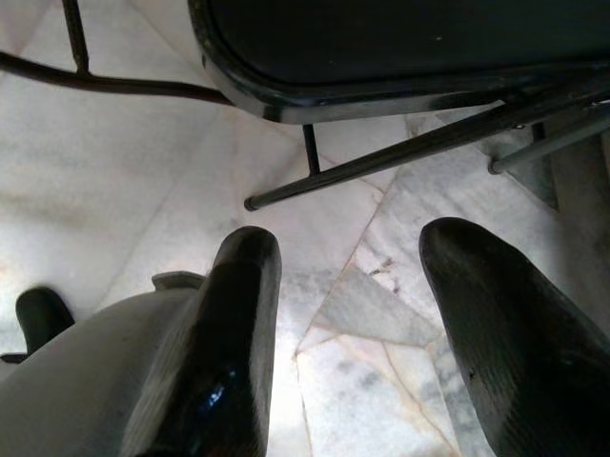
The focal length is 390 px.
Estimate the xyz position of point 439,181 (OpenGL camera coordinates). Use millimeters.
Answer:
(232, 73, -665)

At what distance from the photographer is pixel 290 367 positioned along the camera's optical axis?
640 millimetres

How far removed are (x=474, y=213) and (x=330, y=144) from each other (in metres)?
0.29

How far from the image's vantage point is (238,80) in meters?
0.25

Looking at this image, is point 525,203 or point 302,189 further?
point 525,203

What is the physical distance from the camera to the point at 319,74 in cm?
24.5

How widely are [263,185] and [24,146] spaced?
0.39 m

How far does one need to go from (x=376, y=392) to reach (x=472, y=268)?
0.64 metres

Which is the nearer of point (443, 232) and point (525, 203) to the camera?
point (443, 232)

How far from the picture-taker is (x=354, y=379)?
64.5 cm

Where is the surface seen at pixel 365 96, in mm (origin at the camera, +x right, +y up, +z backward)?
(39, 83, -250)

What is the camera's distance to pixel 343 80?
0.808ft

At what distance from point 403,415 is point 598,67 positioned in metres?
0.59

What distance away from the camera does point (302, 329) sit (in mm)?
642

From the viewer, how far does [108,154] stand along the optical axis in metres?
0.62

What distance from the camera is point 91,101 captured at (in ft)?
2.04

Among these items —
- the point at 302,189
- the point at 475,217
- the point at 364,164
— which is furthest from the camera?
the point at 475,217
